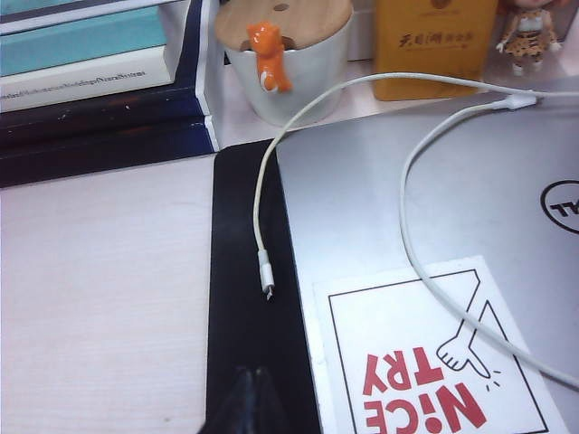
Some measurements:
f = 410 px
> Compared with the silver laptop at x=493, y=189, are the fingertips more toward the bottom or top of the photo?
Bottom.
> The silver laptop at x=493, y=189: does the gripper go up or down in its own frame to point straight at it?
Down.
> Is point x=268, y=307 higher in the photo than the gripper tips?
Yes.
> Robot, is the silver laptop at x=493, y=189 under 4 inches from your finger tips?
No.
